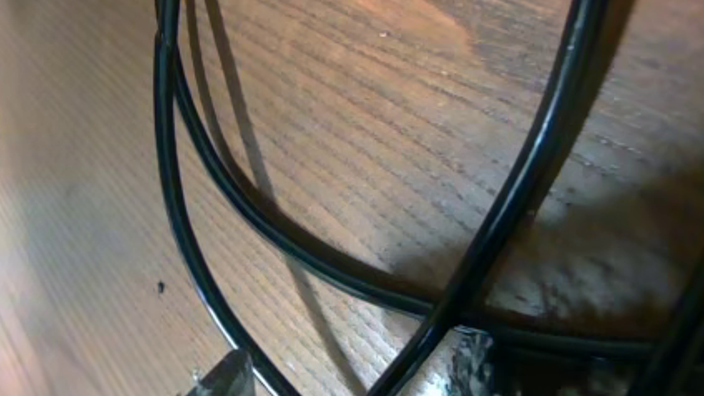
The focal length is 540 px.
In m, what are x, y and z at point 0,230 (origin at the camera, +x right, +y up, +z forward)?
(-0.193, -0.018, 0.292)

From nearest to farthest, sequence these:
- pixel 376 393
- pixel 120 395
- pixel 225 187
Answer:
1. pixel 376 393
2. pixel 225 187
3. pixel 120 395

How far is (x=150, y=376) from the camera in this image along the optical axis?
186mm

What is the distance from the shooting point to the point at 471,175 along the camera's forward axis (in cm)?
9.1

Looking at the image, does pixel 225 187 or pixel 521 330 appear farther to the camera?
pixel 225 187

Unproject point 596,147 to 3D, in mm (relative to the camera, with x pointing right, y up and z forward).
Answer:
(34, 7, 77)

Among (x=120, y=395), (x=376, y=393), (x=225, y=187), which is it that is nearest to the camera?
(x=376, y=393)

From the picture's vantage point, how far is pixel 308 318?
124mm

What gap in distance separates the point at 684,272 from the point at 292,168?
7.8 cm

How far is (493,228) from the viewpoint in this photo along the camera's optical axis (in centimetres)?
8.8

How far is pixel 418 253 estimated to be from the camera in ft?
0.330

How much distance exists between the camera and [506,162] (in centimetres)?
8.6

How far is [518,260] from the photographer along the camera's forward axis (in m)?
0.087

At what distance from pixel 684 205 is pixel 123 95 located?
15.7 centimetres

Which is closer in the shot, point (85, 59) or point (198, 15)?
point (198, 15)

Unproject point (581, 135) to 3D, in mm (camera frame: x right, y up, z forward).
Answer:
(33, 9, 78)

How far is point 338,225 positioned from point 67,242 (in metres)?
0.161

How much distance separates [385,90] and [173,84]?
0.237 feet

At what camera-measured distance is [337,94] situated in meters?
0.109

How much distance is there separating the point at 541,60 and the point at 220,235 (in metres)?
0.095

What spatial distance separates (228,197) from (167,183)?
27mm

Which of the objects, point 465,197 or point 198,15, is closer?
point 465,197

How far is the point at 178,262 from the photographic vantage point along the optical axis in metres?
0.161
